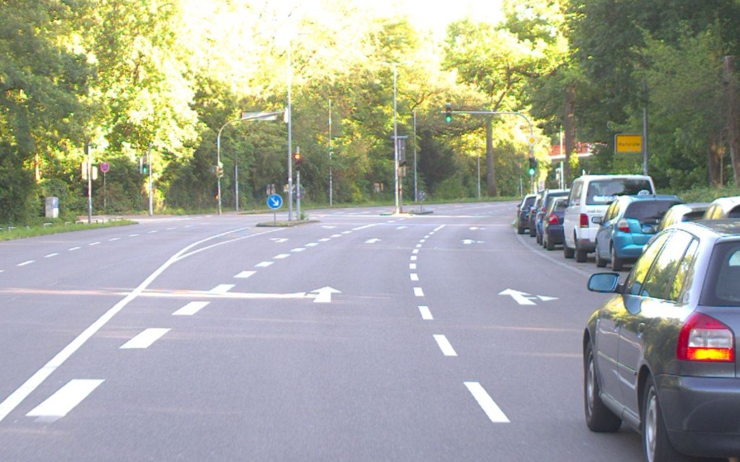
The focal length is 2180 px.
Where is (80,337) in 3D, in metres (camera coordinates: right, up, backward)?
(-2.90, -1.06, -21.72)

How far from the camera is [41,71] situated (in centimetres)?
7873

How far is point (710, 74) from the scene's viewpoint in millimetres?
60585

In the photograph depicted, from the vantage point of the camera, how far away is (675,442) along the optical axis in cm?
1114

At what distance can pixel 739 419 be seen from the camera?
10.1 m

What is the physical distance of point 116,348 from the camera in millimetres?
20034

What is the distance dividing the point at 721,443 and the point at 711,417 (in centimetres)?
13

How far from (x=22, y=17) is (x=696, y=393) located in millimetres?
71173

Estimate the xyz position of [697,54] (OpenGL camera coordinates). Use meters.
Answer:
(9.45, 5.05, -63.21)

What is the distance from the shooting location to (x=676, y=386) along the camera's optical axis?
36.3 ft

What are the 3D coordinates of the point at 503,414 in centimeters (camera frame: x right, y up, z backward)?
(91, -125, -1490)

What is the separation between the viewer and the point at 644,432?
13.0m

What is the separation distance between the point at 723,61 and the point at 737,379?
192 ft

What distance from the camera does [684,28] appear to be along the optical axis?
74.2 metres

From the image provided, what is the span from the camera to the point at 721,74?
2350 inches
